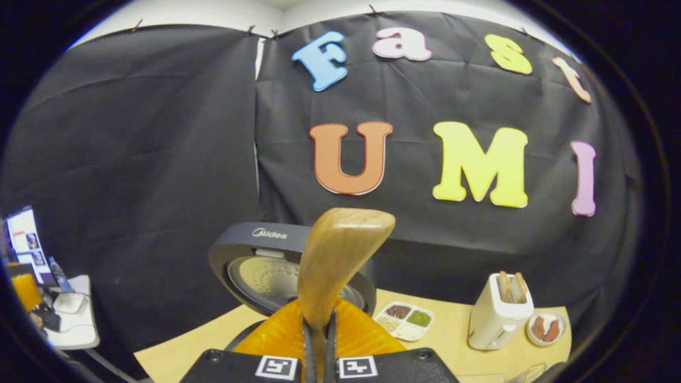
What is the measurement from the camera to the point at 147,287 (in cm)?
65.2

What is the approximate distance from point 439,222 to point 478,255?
203mm

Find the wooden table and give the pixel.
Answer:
(180, 363)

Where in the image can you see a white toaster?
(500, 309)

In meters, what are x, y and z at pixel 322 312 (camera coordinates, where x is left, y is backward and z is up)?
(0.008, -0.096, -0.070)

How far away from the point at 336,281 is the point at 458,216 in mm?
701

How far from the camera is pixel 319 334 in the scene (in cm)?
9.3

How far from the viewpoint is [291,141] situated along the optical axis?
815mm

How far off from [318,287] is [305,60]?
96.9cm

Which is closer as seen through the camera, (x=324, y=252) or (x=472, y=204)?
(x=324, y=252)

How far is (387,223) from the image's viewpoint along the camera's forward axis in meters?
0.088

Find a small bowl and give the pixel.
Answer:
(546, 328)

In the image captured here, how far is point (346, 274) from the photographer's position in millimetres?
90

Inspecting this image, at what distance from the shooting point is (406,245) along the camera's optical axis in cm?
72.0

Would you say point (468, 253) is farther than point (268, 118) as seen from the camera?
No

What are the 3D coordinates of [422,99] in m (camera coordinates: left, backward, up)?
(-0.307, -0.687, 0.383)

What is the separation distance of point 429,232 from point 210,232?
91.6 centimetres

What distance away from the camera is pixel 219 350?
0.172ft

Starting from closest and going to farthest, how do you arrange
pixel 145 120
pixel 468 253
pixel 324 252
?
pixel 324 252
pixel 468 253
pixel 145 120

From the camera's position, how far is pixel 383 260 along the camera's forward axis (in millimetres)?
752
